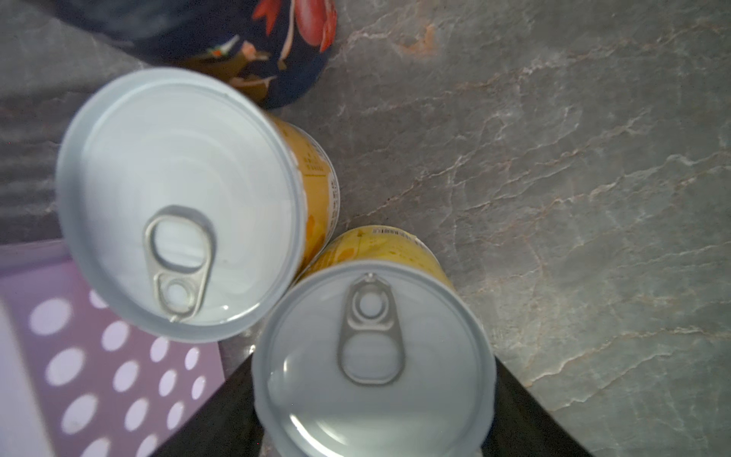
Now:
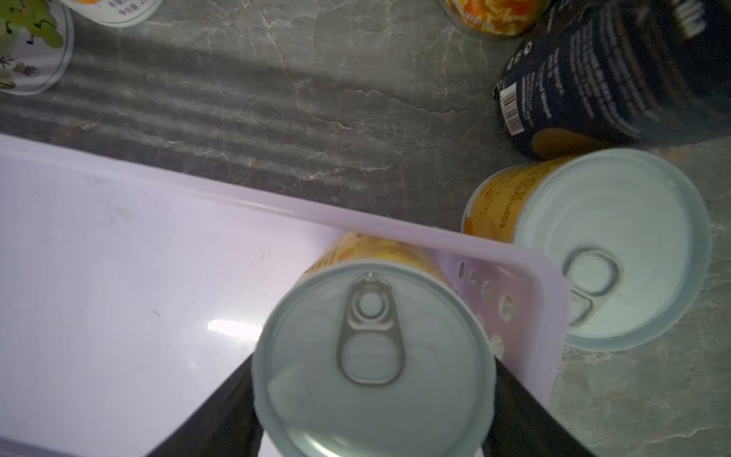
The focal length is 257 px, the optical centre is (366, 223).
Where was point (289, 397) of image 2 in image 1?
moved
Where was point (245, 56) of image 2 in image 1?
out of view
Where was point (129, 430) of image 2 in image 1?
out of view
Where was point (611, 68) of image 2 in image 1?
out of view
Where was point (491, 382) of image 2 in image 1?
on the gripper
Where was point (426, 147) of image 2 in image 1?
hidden
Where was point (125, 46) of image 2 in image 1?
out of view
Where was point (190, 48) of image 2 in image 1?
out of view
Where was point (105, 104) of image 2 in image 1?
out of view
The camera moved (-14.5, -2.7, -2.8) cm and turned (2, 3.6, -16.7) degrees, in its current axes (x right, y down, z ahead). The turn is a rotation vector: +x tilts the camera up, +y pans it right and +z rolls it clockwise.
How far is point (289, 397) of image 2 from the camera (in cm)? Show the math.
Match in image 1: it moved, so can't triangulate
Depth by eye ≈ 7.2 cm
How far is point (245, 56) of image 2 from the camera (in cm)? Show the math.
Match in image 1: out of view, so can't triangulate
Depth by eye ≈ 15.4 cm
